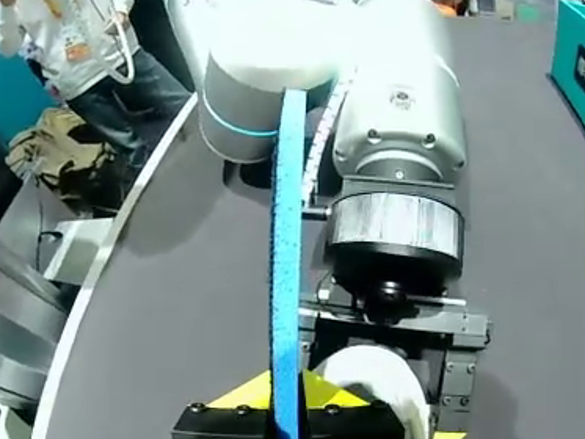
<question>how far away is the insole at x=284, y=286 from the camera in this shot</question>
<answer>About 9.4 cm.</answer>
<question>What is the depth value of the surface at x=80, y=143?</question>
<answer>About 172.8 cm from the camera.</answer>
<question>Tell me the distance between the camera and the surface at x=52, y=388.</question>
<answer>29.3 cm or so.</answer>
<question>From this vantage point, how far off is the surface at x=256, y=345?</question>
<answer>Approximately 26.3 cm.</answer>
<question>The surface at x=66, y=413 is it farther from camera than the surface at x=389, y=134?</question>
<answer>yes</answer>
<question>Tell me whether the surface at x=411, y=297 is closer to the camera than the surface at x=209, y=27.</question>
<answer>yes</answer>
